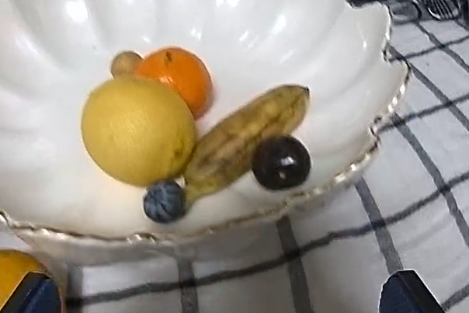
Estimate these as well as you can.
Would you say the lemon seen at [137, 125] is wider than 10 cm? True or false?
Answer:
False
In the picture, is the blueberry seen at [279, 163] further left or further right than the lemon seen at [137, 125]?
Answer:
Right
